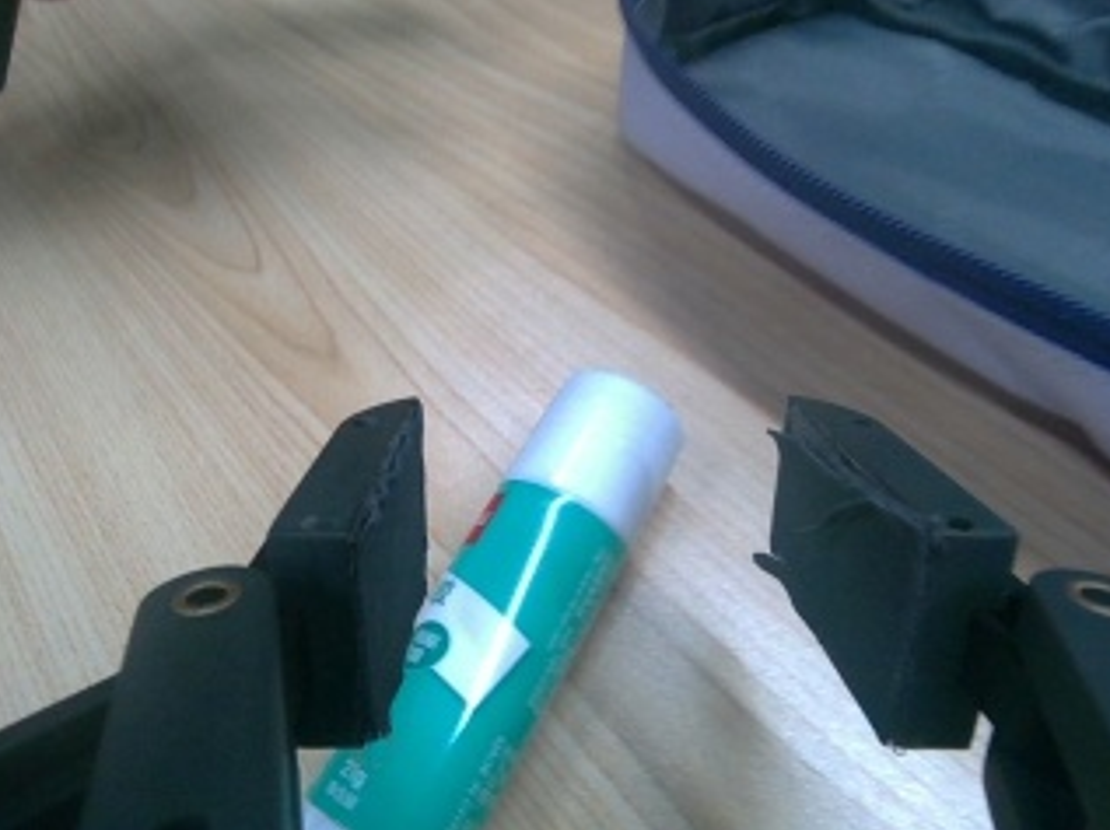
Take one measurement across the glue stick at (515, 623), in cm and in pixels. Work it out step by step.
Physical size: about 2.4 cm
Opposite edges: (443, 579), (568, 656)
Apparent size = sqrt((568 - 443)^2 + (656 - 579)^2) = 147 px
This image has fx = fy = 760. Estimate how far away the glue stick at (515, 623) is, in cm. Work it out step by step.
Depth = focal length * physical size / apparent size = 760 * 2.4 / 147 = 12.4 cm
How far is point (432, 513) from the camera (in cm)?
15.2
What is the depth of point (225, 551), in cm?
15.1
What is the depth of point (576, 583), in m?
0.125
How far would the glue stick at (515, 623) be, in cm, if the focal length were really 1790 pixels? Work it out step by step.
Depth = focal length * physical size / apparent size = 1790 * 2.4 / 147 = 29.2 cm
